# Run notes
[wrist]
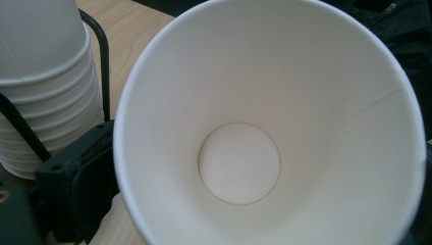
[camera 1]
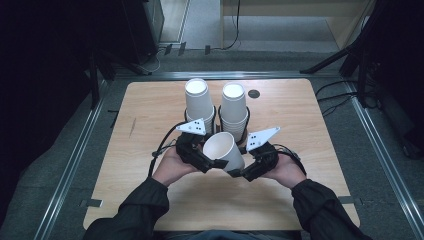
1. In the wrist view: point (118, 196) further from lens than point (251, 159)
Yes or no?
yes
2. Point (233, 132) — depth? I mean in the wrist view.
Maybe 157 millimeters.
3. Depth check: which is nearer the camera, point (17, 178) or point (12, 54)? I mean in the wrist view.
Pretty sure it's point (12, 54).
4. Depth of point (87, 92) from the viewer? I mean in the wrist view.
It's about 164 millimeters away.
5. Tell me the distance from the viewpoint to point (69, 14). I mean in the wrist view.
Close to 124 millimeters.
